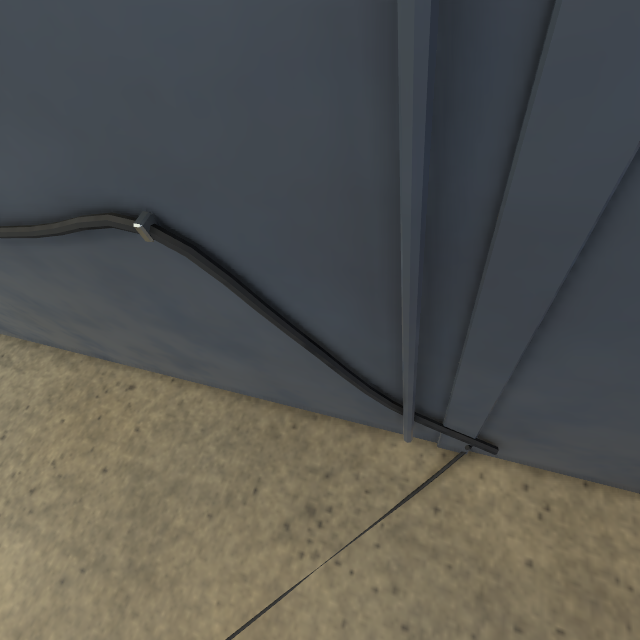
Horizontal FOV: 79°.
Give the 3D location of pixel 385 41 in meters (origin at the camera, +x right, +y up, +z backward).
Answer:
(0.047, 0.199, -0.277)

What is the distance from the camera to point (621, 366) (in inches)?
20.55

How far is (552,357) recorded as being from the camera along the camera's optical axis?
553 mm

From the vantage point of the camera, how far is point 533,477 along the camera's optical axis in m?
0.99

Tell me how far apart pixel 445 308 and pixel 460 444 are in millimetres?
595

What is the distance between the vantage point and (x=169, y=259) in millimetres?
644

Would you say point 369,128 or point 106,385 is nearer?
point 369,128

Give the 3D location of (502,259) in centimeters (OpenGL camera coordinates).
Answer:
(19.1, 6.3, -40.5)

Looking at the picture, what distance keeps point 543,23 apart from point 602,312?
1.071 feet

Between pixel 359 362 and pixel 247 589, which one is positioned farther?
pixel 247 589

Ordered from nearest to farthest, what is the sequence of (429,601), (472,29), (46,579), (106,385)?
1. (472,29)
2. (429,601)
3. (46,579)
4. (106,385)

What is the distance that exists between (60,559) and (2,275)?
80.4 centimetres

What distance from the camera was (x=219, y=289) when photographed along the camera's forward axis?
0.68 meters

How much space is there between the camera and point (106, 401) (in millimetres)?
1351

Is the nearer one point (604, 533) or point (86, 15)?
point (86, 15)

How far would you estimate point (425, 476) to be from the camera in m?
1.04

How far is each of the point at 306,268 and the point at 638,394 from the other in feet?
1.70

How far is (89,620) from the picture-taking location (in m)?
1.00

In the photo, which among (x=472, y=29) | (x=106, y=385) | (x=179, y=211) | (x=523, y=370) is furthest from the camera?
(x=106, y=385)

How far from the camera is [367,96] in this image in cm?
31.5

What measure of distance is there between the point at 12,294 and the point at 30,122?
82.8 centimetres

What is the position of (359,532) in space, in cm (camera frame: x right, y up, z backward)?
(10.2, -54.8, -99.8)

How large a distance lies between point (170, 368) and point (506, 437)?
0.99 metres
